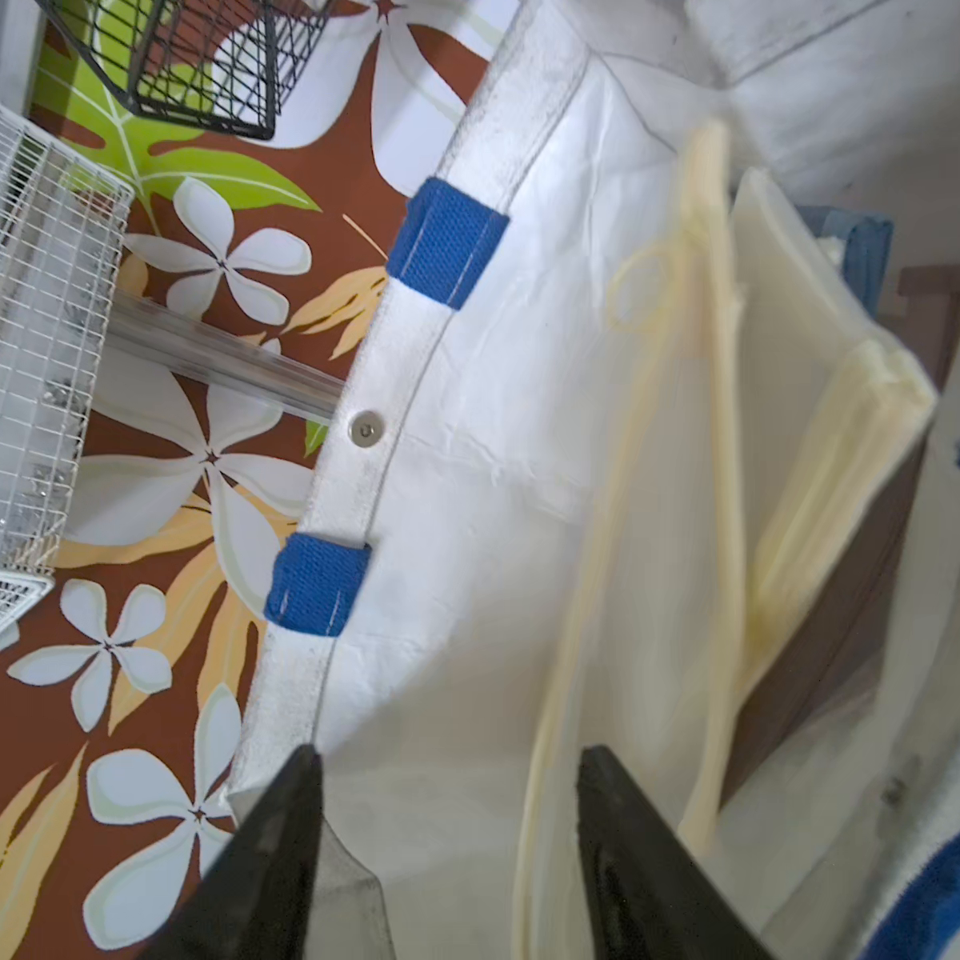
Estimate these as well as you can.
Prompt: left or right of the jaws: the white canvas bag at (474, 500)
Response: right

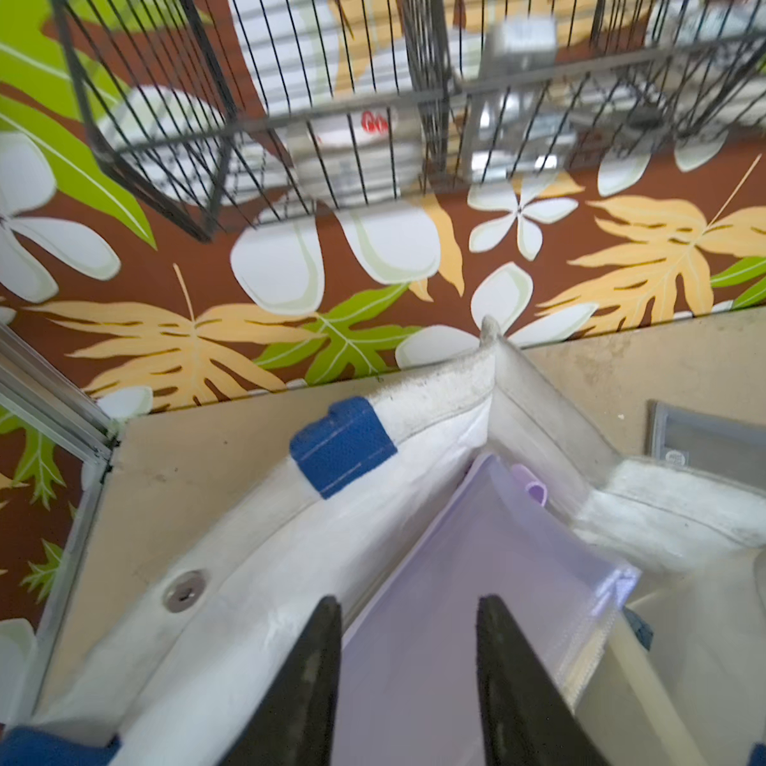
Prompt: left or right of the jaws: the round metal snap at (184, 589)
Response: left

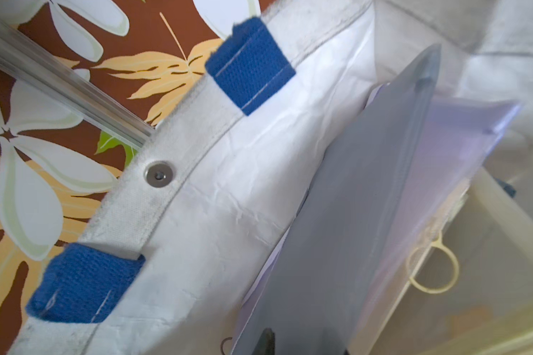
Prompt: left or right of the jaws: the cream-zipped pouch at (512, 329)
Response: right

